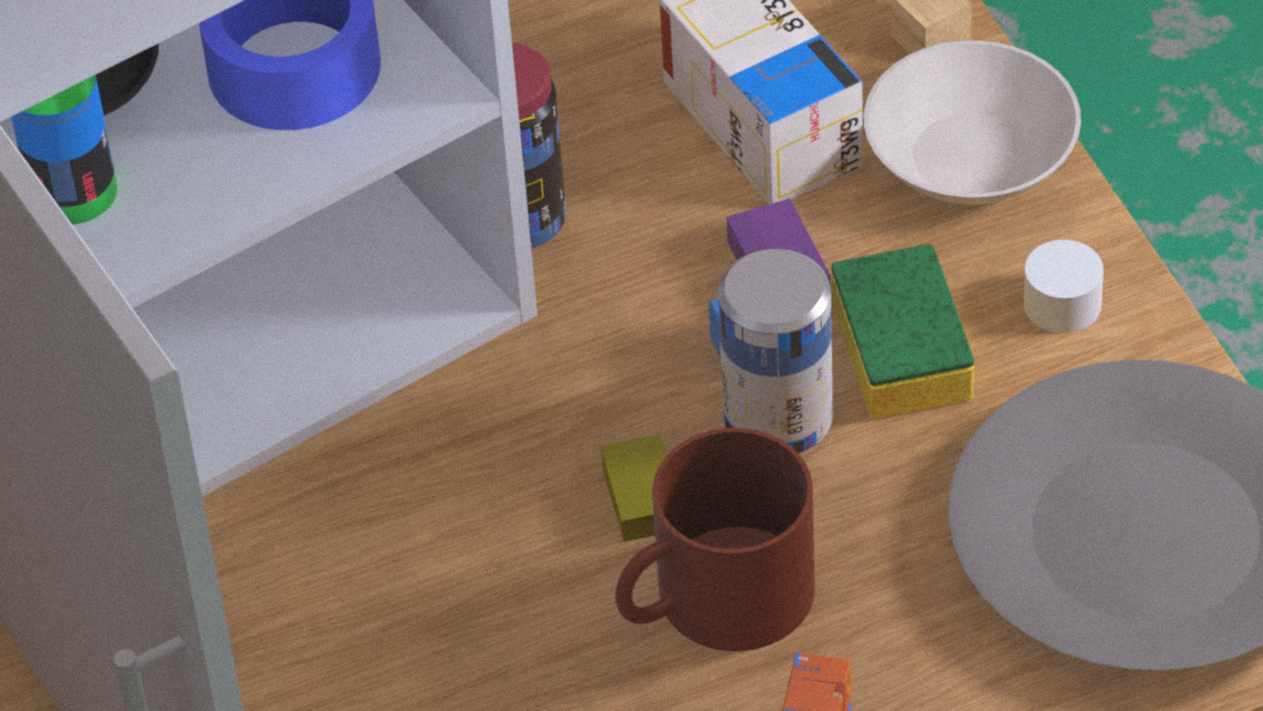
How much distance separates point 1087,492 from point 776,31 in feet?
1.22

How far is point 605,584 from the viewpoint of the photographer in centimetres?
255.3

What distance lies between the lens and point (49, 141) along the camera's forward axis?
243.8 cm

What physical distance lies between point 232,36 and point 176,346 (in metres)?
0.22

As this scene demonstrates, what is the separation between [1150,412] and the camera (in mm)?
2605

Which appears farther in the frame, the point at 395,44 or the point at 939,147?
the point at 939,147

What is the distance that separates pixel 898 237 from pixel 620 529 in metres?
0.29

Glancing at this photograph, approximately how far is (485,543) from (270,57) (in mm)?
318

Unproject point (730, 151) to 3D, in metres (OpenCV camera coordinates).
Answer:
(0.063, -0.130, 2.764)

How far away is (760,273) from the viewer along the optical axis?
2.54 m

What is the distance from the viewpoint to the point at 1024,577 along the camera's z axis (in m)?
2.53

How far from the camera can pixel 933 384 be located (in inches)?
102.80

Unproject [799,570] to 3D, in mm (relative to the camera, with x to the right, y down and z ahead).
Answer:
(97, 124, 2489)

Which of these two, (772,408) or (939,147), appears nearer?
(772,408)

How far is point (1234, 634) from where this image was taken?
2488mm

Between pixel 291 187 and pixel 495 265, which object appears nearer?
pixel 291 187

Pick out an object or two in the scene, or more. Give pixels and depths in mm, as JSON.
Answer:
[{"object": "block", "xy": [632, 483], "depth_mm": 2576}, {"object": "cylinder", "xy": [1063, 286], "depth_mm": 2645}]

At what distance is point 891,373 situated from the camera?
8.529ft
